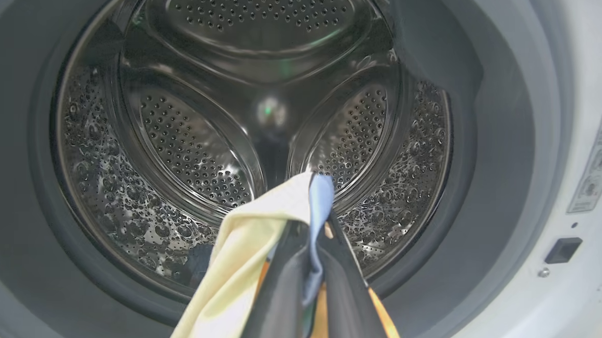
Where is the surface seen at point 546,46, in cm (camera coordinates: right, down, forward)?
(12.9, -6.5, 11.9)

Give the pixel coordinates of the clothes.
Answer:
(267,238)

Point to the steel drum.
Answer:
(185, 151)

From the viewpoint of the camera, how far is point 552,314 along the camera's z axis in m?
0.208

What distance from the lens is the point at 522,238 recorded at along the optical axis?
0.176 meters

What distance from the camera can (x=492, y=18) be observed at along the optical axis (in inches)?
5.40

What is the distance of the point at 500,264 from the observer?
18.7 centimetres

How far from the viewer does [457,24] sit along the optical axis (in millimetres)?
164

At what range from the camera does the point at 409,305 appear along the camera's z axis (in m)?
0.229

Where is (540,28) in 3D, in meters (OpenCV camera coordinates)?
(0.124, -0.072, 0.116)

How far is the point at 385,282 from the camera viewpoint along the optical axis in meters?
0.265

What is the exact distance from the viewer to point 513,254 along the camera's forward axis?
0.182m
